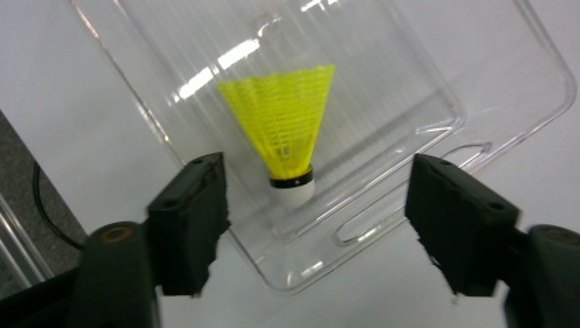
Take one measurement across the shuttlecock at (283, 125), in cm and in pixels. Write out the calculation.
True span ≈ 7.4 cm
Endpoints: (275, 74), (296, 206)
Span in the image = sqrt((296 - 275)^2 + (206 - 74)^2) = 134 px
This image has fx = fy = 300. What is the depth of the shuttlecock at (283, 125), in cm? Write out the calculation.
Distance from the camera = focal length * true span / span in the image = 300 * 7.4 / 134 = 16.6 cm
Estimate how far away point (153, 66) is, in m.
0.19
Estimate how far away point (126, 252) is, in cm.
6.2
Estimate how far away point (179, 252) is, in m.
0.07
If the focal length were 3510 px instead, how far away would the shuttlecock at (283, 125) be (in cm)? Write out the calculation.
Distance from the camera = focal length * true span / span in the image = 3510 * 7.4 / 134 = 193.8 cm
